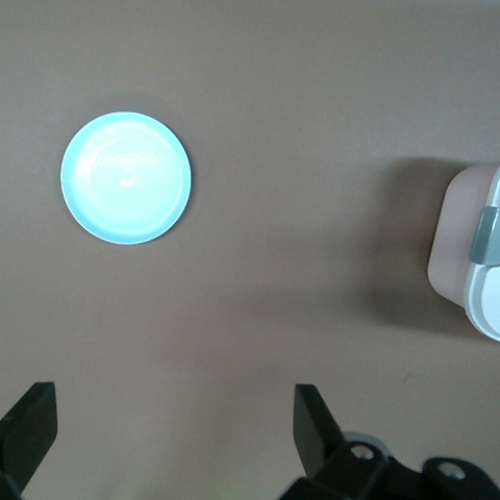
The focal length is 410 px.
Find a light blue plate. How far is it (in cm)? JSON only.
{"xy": [126, 166], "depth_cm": 58.0}
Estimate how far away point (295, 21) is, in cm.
55.4
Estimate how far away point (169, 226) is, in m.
0.584
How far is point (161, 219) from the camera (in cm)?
58.7
